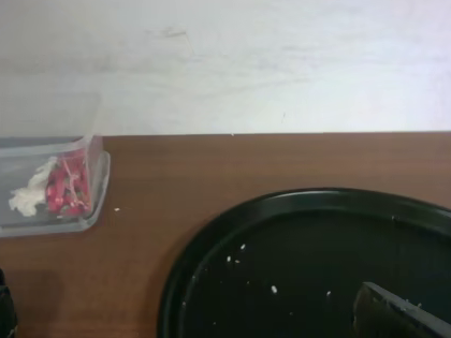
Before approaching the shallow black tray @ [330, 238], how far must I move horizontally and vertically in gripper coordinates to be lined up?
It's 6.0 in right and 5.8 in down.
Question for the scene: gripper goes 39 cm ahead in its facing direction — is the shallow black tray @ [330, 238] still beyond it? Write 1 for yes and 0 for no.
0
